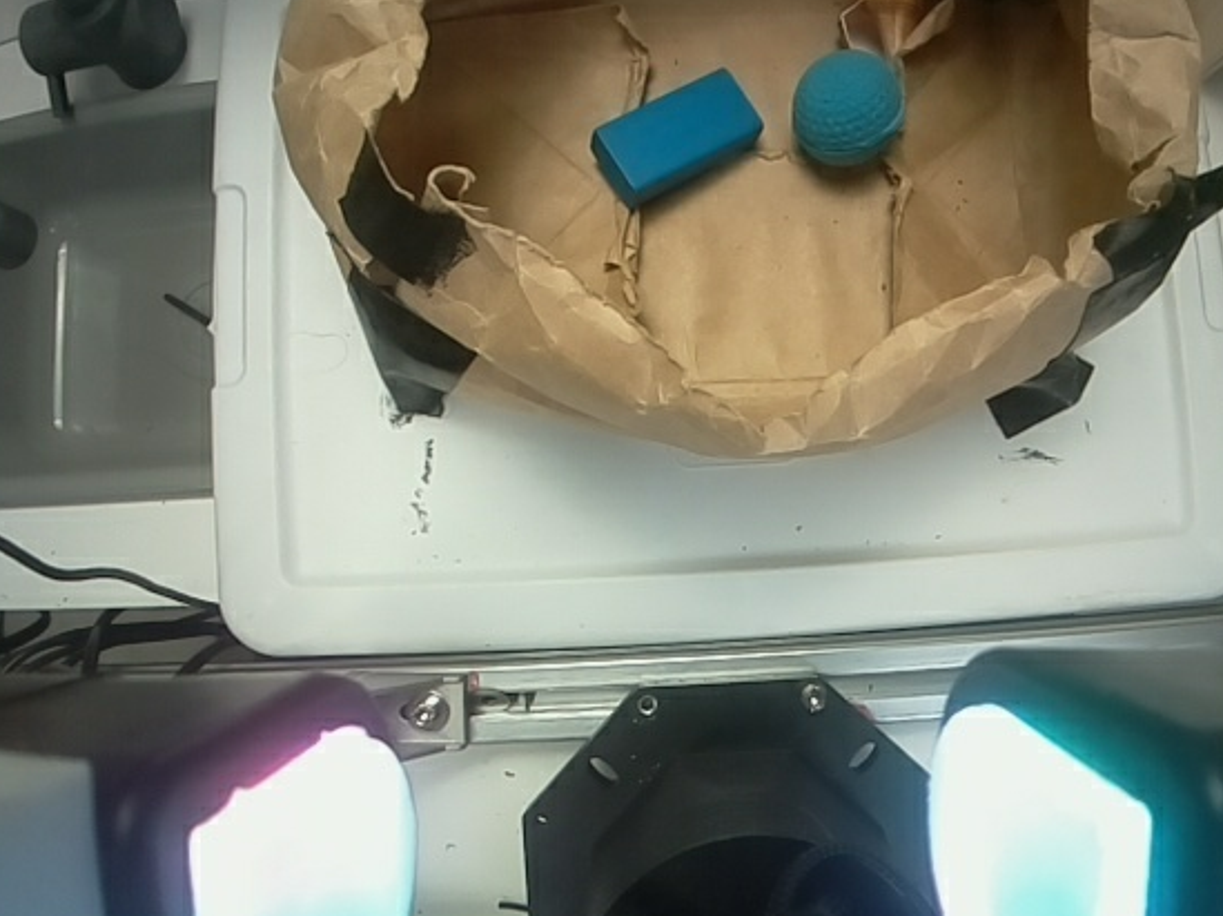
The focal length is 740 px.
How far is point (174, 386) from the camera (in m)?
0.29
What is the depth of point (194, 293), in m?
0.30
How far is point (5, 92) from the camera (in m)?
0.31
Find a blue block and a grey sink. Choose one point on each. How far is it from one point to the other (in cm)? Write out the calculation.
Blue block: at (673, 137), depth ≈ 27.4 cm
Grey sink: at (81, 293), depth ≈ 29.9 cm
Offset across the image ≈ 25.8 cm
Depth offset = 29.9 − 27.4 = 2.5 cm
Straight-line distance = √(offset across the image² + depth offset²) = √(25.8² + 2.5²) = 25.9 cm
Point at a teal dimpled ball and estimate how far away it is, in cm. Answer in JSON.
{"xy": [849, 108], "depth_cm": 25.8}
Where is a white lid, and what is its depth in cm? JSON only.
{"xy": [702, 531], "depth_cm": 28.0}
